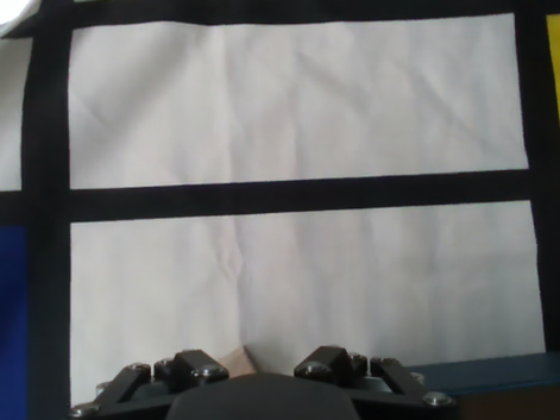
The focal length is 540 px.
What's the distance to the point at (265, 269) from the camera position? Roughly is fine.
0.34 m
What depth would a depth sensor at the camera report for the point at (306, 82)? Roughly is fine.
0.35 m
From this vantage point, how far off is the point at (521, 87)? Roughly is fine.
0.36 m
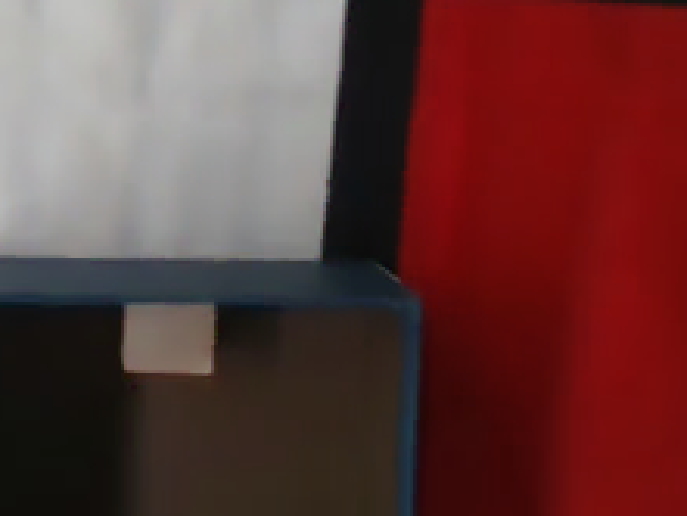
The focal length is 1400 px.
What's the distance to the point at (607, 79) from the camera position? Roughly is fine.
0.51 m
What depth would a depth sensor at the camera report for the point at (613, 293)? Roughly is fine.
0.52 m
From this vantage point, how far off is the point at (216, 4)? Roughly is fine.
0.48 m
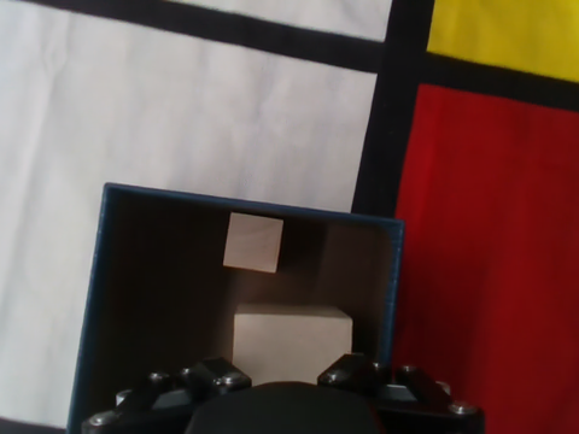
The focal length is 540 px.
What's the distance to the point at (188, 251) from the camera position? Roughly is fine.
0.32 m
What depth would a depth sensor at the camera report for the point at (432, 280)? Roughly is fine.
0.33 m
From this vantage point, how far off is the point at (498, 334)? Roughly is fine.
0.33 m
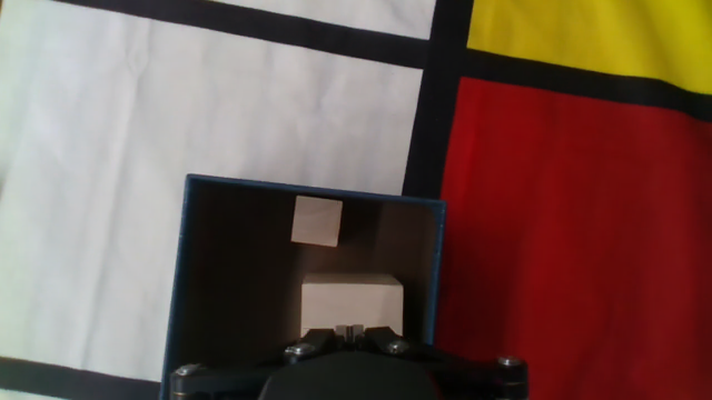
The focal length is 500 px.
What's the distance to the point at (522, 209) from the camera position? Roughly is fine.
0.36 m
What depth would a depth sensor at the camera report for the point at (257, 320)? Roughly is fine.
0.34 m
From this vantage point, how far off is the point at (421, 273)? Roughly is fine.
0.33 m
